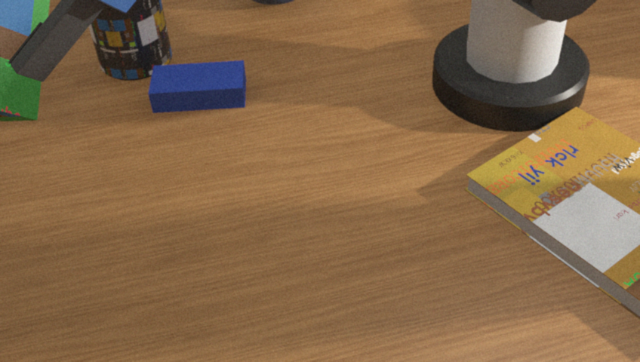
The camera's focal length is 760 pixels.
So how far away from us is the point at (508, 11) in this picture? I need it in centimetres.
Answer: 63.0 centimeters.
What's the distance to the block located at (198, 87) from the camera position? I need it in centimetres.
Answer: 70.9 centimeters.
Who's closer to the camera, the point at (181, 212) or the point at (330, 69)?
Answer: The point at (181, 212).
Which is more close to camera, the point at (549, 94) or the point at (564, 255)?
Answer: The point at (564, 255).
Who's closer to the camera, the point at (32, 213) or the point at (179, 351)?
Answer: The point at (179, 351).
